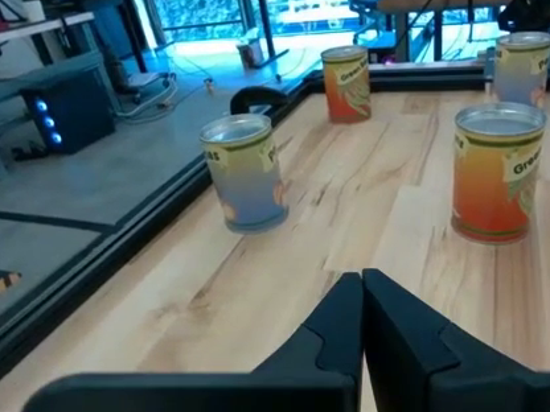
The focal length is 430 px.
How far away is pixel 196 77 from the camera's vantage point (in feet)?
14.67

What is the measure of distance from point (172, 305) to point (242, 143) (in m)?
0.15

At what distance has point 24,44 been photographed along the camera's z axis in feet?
11.95

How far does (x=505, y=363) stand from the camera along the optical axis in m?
0.06

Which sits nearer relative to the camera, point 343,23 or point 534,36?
point 534,36

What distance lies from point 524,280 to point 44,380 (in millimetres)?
352

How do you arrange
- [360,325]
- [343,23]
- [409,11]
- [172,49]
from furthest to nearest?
[172,49]
[343,23]
[409,11]
[360,325]

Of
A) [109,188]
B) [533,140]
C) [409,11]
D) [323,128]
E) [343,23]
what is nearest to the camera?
[533,140]

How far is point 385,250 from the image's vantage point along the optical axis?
0.36 m

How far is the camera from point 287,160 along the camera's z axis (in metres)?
0.55

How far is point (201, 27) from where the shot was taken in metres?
4.79

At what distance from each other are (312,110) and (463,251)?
1.398 ft

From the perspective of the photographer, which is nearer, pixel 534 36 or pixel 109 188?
pixel 534 36

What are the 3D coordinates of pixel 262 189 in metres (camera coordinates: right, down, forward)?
(-0.011, -0.015, 0.406)

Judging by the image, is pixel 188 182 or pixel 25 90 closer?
pixel 188 182

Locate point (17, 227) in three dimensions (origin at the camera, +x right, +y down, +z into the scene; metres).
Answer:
(-1.312, 0.114, 2.328)

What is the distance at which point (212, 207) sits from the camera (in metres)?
0.48

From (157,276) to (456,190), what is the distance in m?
0.27

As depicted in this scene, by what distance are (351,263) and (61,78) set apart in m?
3.25

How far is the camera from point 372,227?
395mm

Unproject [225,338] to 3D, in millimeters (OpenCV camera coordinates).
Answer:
(-35, 96, 312)

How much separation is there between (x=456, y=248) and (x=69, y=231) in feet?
7.17

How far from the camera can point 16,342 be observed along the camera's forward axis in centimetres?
33.2
